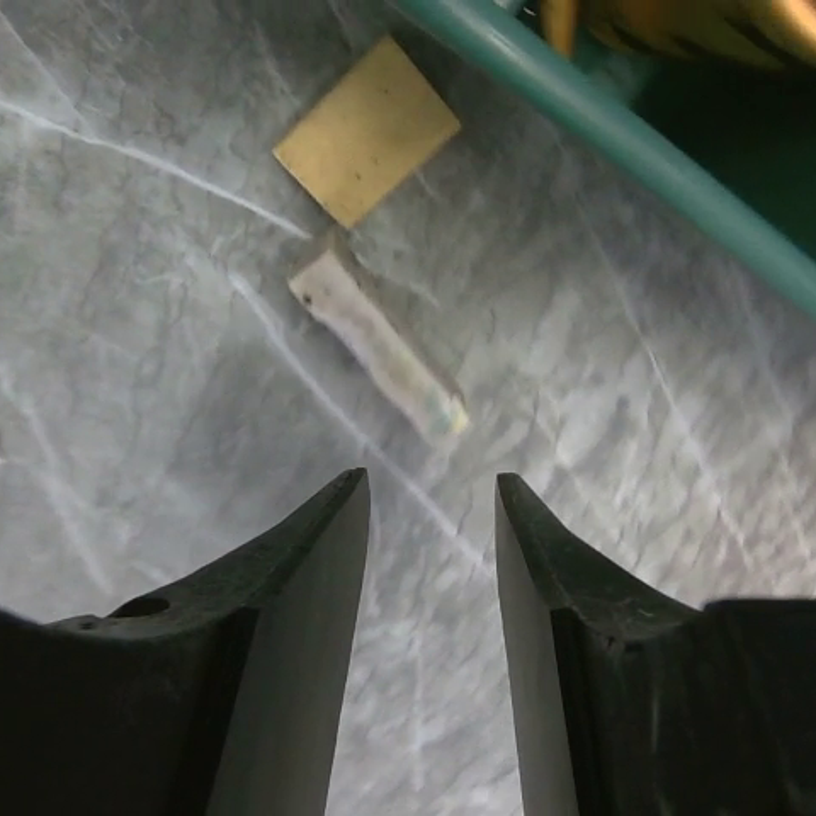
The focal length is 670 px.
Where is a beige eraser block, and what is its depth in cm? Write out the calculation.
Pixel: (383, 119)
Edges: (309, 191), (425, 80)
Span in pixels = sqrt((425 - 309)**2 + (191 - 80)**2) = 161 px
Actual span ~ 3.2 cm
Distance from the camera = focal length * actual span / span in pixels = 670 * 3.2 / 161 = 13.3 cm
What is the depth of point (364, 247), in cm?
15.7
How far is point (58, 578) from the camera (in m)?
0.192
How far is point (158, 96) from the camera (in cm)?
13.5
